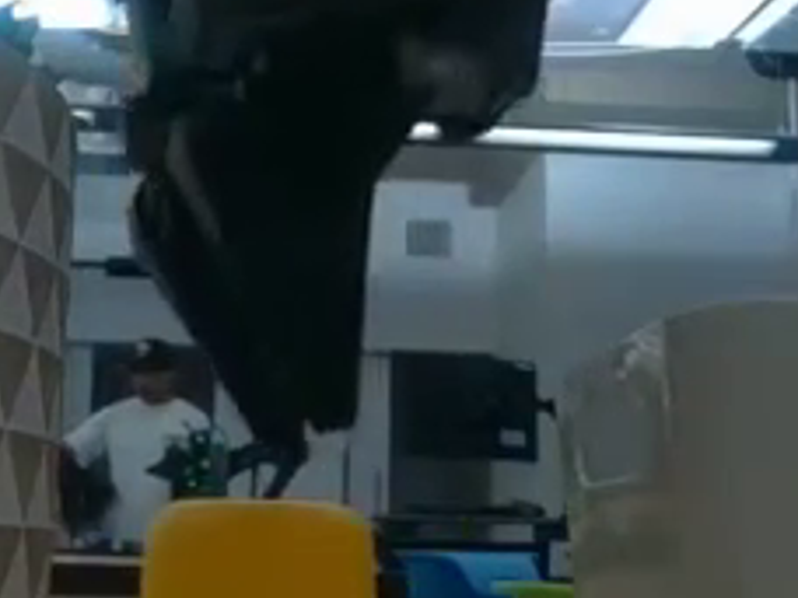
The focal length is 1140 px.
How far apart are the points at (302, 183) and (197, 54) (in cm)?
4.8
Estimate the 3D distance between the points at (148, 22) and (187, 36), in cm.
8.2
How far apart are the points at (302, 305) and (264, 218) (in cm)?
2.2
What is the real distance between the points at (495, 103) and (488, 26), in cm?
4.0
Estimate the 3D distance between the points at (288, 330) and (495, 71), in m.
0.104
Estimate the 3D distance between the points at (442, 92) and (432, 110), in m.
0.011
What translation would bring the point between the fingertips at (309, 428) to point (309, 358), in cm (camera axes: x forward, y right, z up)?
-3.4, -0.2, 1.6
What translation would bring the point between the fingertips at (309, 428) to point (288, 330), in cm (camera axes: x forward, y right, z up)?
-3.6, -0.7, 2.3
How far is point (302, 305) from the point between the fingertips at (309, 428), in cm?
4.6
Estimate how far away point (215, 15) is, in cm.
21.3
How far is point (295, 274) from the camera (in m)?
0.263
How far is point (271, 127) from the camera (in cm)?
25.2
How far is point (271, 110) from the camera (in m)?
0.243
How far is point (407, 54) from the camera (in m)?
0.309
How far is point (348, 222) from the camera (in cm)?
26.4
